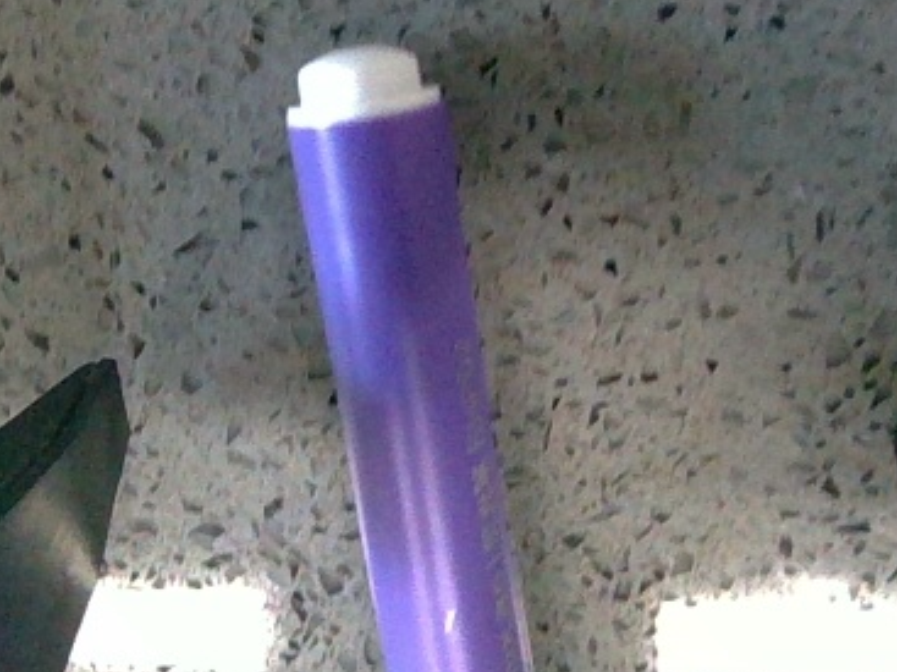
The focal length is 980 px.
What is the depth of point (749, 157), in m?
0.101
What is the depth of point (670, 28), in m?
0.100
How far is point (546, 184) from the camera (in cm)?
10.3
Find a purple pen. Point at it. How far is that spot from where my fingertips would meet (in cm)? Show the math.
Where the fingertips would meet: at (499, 401), depth ~ 10.2 cm
Purple pen: at (375, 157), depth ~ 9.2 cm
Ahead = object depth - fingertip depth = 9.2 - 10.2 = -1.0 cm
Right of the fingertips ~ -1.3 cm
Down from the fingertips ~ -2.5 cm
Straight-line distance = sqrt(ahead**2 + right**2 + down**2) = sqrt((-1.0)**2 + (-1.3)**2 + (-2.5)**2) = 3.0 cm
